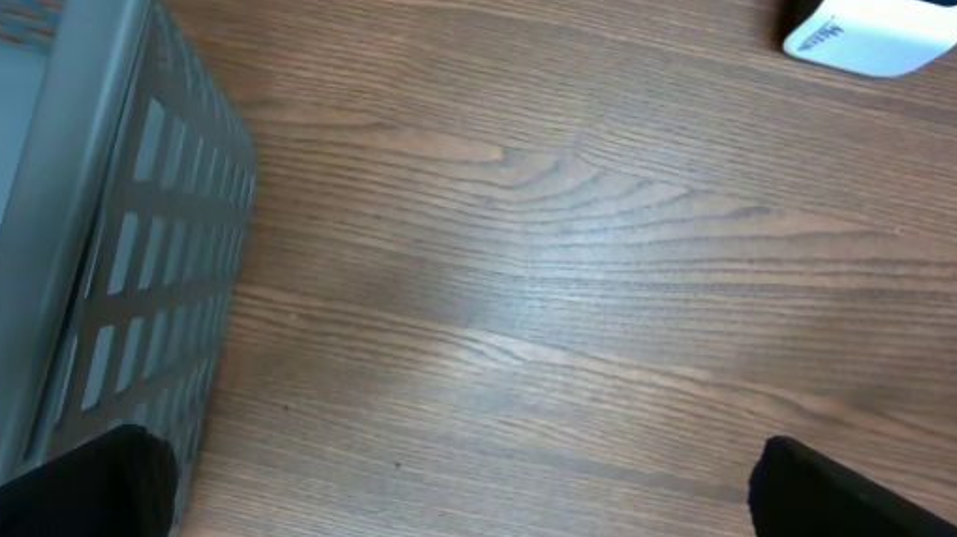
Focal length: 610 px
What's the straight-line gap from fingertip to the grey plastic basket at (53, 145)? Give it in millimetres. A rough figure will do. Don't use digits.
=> Ninety-five millimetres.
